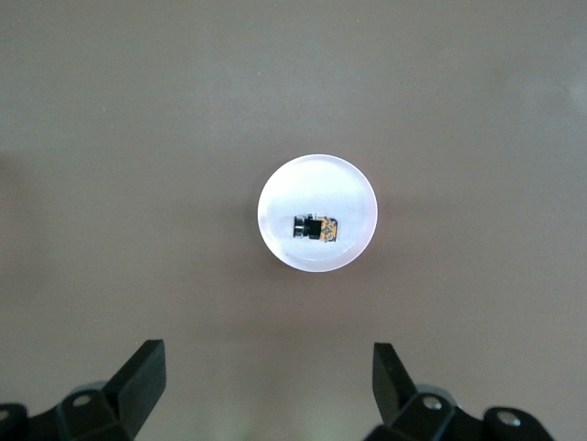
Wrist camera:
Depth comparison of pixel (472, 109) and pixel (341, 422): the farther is pixel (341, 422).
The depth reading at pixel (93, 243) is 57.8 cm.
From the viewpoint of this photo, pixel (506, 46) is 51.4 cm away.
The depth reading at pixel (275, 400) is 63.9 cm.
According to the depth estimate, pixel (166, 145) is 54.5 cm from the camera.
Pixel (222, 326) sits 60.9 cm from the camera.
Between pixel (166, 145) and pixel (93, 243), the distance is 20.6 cm.
